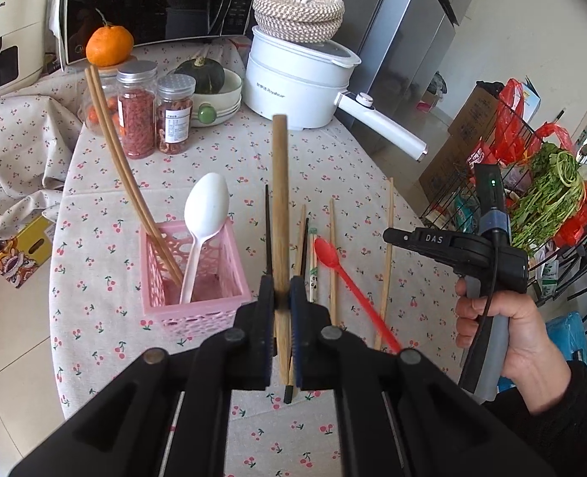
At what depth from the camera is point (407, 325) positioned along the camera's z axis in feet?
1.024

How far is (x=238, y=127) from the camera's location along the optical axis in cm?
45.6

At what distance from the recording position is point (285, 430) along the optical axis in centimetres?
20.4

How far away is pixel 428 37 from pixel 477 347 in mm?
928

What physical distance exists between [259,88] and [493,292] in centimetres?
49.1

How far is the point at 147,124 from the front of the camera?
0.986 feet

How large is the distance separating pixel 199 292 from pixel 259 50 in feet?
1.402

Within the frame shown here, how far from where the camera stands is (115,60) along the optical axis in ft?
0.828

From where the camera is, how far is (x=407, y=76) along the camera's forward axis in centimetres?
71.0

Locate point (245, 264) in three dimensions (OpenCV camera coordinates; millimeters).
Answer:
(-56, 32, 303)

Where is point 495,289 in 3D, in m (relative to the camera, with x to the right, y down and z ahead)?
(0.172, 0.047, 0.167)

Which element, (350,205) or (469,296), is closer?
(469,296)

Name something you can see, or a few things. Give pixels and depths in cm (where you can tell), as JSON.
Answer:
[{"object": "pink basket", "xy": [208, 312]}, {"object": "long handle", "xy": [381, 127], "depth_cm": 44.8}, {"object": "white spoon", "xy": [206, 206], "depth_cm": 18.7}, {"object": "white electric pot", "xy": [297, 81], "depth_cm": 40.2}, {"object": "thick wooden chopstick", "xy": [280, 189], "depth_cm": 11.4}, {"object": "bowl", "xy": [217, 107], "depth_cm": 38.7}]

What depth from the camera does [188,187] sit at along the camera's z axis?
339mm

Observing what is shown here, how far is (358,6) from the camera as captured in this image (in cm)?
43.7

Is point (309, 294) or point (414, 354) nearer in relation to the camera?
point (414, 354)

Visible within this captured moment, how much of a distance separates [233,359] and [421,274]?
37.8 cm

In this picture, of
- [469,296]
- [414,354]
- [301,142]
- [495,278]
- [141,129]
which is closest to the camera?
[414,354]
